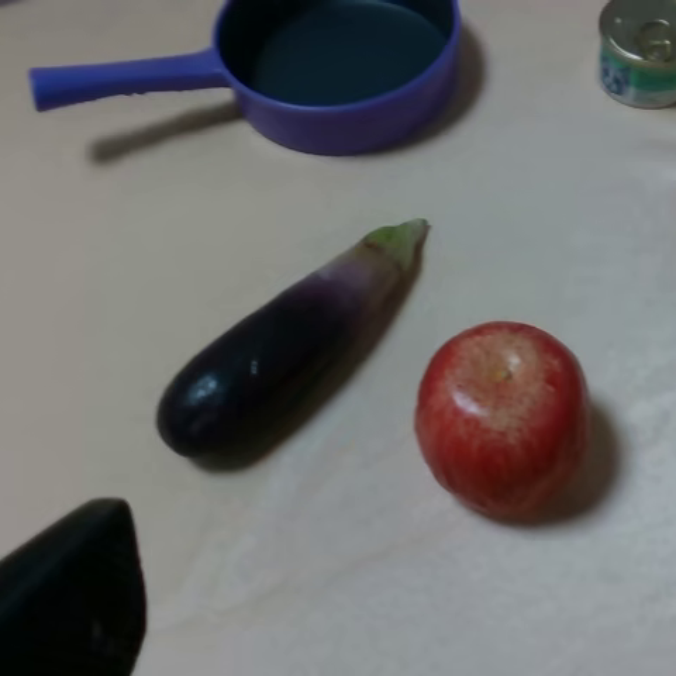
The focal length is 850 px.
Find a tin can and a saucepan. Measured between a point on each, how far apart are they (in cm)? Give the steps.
Tin can: at (656, 41), depth ≈ 47.6 cm
Saucepan: at (330, 76), depth ≈ 49.7 cm
Gap in the image plane ≈ 18.4 cm
Depth gap = 49.7 − 47.6 = 2.1 cm
Distance = √(gap in the image plane² + depth gap²) = √(18.4² + 2.1²) = 18.5 cm
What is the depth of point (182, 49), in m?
0.53
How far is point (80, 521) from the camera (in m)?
0.11
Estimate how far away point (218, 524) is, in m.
0.39
